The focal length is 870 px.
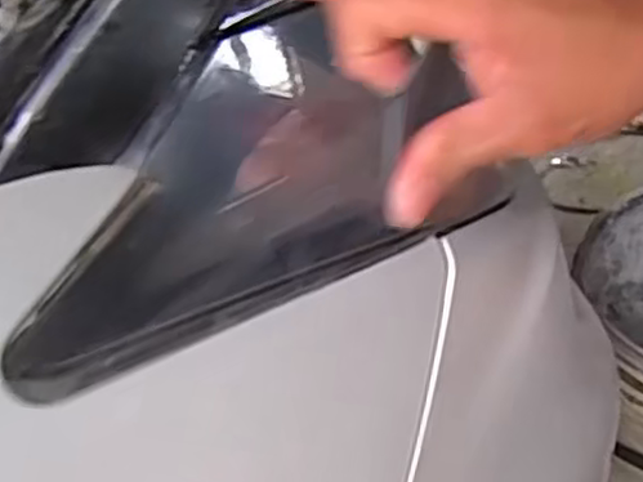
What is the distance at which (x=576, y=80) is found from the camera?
0.308 meters

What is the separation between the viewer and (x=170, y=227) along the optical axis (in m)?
0.274

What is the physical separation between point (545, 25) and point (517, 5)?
12 mm

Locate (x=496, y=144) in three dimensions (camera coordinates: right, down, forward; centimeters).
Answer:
(6.4, -3.5, 31.4)

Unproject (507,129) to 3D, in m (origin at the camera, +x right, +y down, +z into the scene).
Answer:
(0.068, -0.041, 0.313)

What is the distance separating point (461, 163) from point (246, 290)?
9.8 cm

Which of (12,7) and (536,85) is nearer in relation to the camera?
(536,85)

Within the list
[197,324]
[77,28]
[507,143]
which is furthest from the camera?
[77,28]

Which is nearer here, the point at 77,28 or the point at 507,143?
the point at 507,143

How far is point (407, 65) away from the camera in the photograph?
31.3 cm

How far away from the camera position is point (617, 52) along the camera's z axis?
30.7 centimetres

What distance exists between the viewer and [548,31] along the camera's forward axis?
0.299 meters

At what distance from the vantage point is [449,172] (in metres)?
0.318

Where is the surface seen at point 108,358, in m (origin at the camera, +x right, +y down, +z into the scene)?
(-0.056, 0.031, 0.233)

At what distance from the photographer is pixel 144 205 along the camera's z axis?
0.891 ft

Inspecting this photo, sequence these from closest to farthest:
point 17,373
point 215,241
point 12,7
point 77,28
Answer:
point 17,373 → point 215,241 → point 77,28 → point 12,7

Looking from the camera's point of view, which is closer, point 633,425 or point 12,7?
point 12,7

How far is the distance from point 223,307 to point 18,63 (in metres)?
0.129

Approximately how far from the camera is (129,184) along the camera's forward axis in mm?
270

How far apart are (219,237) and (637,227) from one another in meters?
0.883

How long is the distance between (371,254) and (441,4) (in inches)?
3.57

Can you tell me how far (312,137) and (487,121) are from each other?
0.083 metres

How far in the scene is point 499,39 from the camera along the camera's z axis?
11.80 inches
